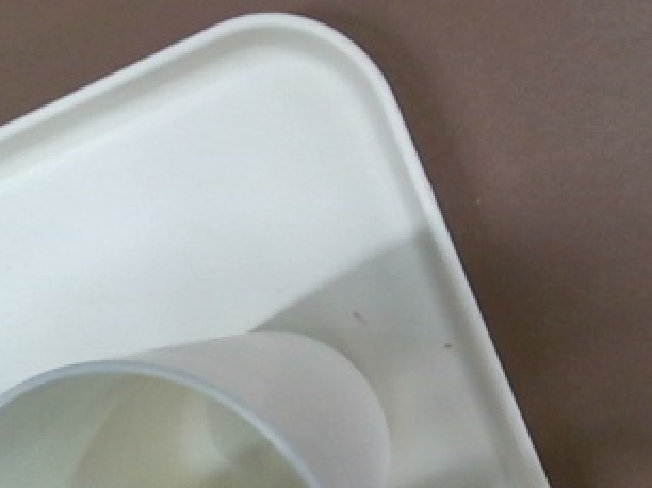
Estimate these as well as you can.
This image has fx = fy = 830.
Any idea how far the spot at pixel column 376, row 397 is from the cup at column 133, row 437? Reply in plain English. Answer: From the spot at pixel column 376, row 397 to the cup at column 133, row 437 it is 58 millimetres.
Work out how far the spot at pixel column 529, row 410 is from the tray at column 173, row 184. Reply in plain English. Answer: The estimated distance from the tray at column 173, row 184 to the spot at pixel column 529, row 410 is 107 millimetres.
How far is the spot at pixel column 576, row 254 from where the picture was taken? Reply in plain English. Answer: The distance between the lens and the spot at pixel column 576, row 254 is 196 millimetres.
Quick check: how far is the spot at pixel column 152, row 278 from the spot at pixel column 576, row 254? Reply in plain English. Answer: The estimated distance from the spot at pixel column 576, row 254 to the spot at pixel column 152, row 278 is 109 millimetres.
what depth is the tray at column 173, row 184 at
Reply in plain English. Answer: The distance from the camera to the tray at column 173, row 184 comes out to 217 millimetres.
